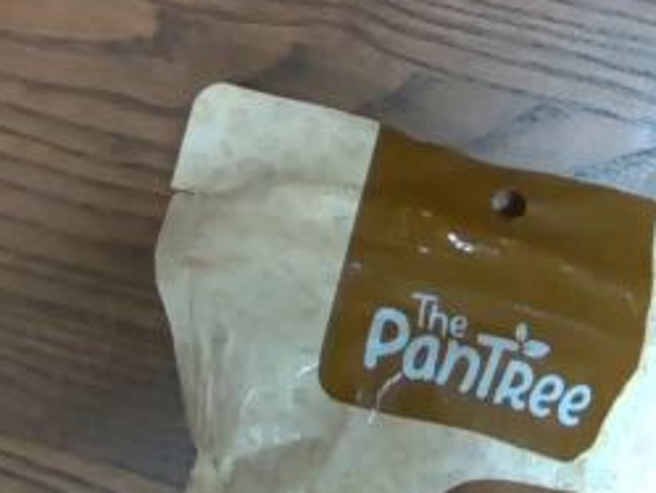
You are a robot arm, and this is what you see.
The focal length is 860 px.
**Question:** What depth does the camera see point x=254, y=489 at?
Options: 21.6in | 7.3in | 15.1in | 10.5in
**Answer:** 7.3in

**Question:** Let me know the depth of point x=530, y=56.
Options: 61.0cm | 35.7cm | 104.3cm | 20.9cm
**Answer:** 20.9cm

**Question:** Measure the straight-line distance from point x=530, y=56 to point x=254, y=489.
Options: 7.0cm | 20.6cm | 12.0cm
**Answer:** 12.0cm

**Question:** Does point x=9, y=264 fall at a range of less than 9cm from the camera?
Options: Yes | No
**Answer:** No

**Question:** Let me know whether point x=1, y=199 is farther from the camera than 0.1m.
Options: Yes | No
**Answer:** Yes

